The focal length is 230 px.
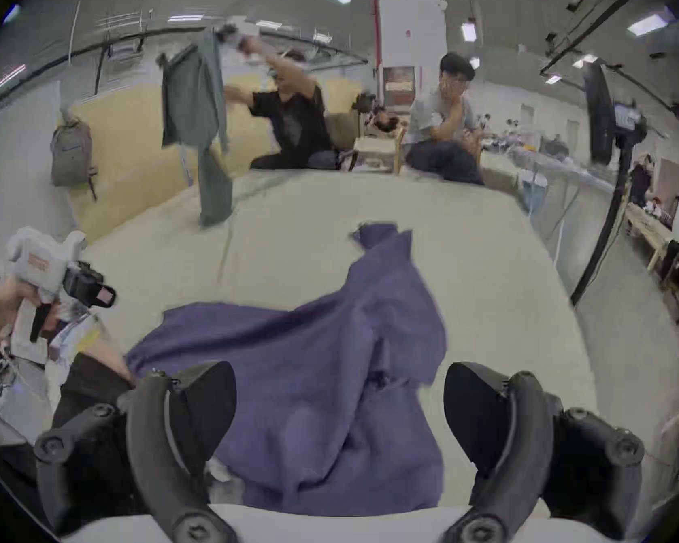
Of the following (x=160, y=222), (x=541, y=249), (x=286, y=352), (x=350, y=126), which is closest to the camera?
(x=286, y=352)

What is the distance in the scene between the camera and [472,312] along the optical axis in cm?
37.1

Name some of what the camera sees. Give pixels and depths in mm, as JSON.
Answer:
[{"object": "bunched blue fabric", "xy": [322, 390], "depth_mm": 270}]

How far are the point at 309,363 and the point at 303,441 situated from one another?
0.364 feet

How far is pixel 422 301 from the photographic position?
392 millimetres

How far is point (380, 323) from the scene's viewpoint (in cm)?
34.3

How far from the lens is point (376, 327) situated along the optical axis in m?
0.338

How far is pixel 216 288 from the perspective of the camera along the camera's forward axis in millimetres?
467

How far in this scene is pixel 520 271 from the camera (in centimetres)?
44.0

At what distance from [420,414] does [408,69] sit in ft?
13.770

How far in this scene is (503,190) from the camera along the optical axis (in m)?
1.390

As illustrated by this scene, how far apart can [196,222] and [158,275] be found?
1.120ft

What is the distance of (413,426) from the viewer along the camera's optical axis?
0.228m

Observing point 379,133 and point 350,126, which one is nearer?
point 350,126

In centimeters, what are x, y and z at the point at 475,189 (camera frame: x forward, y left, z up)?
(87.3, -61.4, 36.3)

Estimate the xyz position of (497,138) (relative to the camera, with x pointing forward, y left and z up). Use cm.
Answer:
(268.8, -252.1, 209.0)

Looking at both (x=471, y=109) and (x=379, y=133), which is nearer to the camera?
(x=471, y=109)
